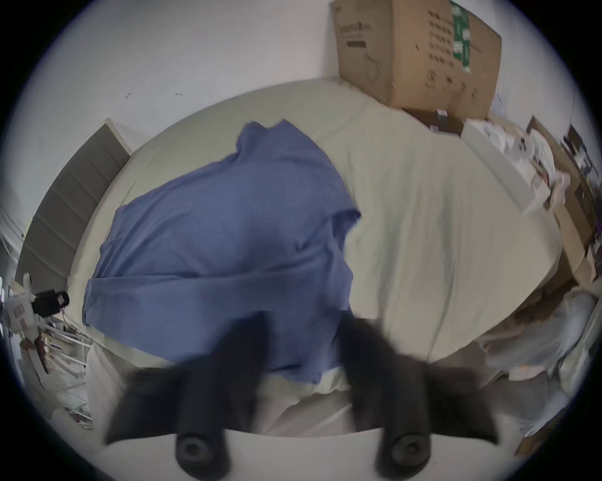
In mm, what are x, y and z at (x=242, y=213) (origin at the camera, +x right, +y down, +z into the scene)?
(-94, -44, 277)

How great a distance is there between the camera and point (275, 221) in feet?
0.830

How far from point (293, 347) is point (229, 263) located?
0.465ft

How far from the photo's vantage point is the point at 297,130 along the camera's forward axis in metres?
0.365

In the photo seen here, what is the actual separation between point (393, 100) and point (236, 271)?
63.3 centimetres

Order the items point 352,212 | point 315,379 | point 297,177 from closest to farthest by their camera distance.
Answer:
point 315,379, point 352,212, point 297,177

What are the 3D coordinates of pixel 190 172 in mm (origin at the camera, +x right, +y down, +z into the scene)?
(-269, -168, 359)

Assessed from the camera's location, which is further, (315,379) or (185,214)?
(185,214)

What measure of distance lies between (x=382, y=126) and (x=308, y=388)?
1.666ft

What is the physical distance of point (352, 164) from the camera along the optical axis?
27.8 centimetres

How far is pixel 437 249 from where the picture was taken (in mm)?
186

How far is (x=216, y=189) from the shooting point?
1.054ft

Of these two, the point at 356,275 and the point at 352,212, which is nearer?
the point at 356,275

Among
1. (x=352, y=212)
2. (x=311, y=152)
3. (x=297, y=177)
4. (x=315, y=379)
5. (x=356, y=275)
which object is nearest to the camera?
(x=315, y=379)

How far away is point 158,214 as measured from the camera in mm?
314

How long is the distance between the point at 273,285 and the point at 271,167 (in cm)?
22.2

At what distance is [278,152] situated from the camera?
1.088ft

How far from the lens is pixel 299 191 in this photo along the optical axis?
27.2cm

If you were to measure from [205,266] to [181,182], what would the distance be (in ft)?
0.863

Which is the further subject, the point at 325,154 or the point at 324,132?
the point at 324,132

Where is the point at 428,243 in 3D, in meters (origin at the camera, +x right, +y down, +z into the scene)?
(0.165, 0.003, 0.192)

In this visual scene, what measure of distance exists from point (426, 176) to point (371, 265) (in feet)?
0.676

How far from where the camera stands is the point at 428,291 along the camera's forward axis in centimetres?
16.5
